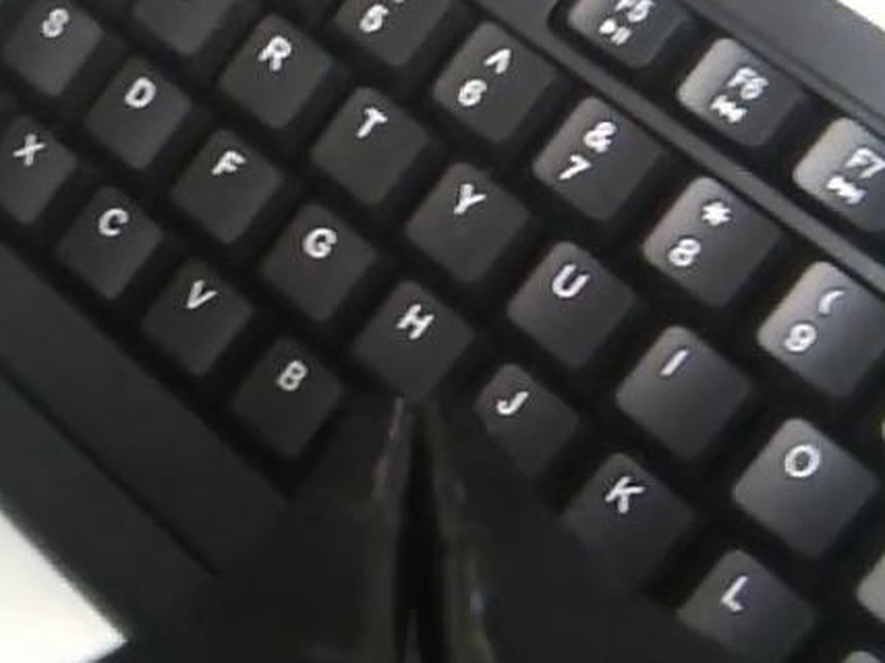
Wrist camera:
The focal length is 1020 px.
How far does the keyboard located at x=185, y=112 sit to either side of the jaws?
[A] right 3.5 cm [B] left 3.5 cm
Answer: B
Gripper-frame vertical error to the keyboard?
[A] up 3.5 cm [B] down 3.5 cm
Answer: A
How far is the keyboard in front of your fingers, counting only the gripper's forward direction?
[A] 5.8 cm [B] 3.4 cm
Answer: A
